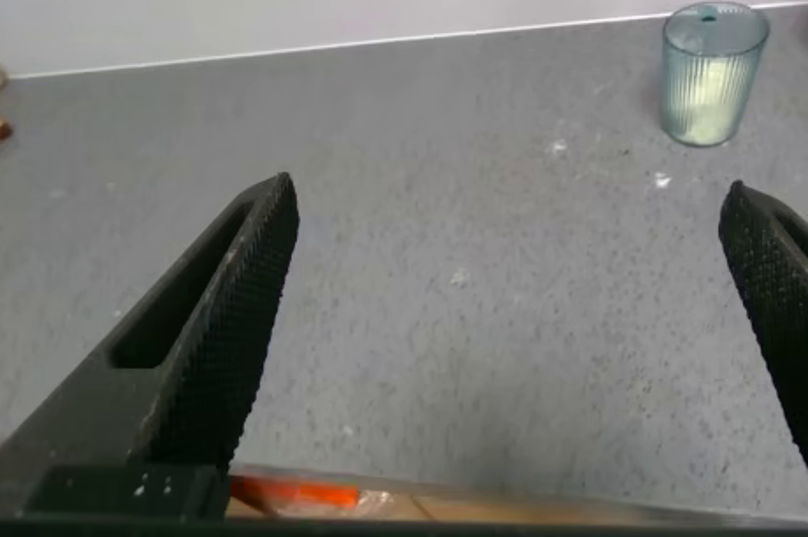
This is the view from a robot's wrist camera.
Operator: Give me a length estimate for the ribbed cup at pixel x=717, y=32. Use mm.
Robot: 128 mm
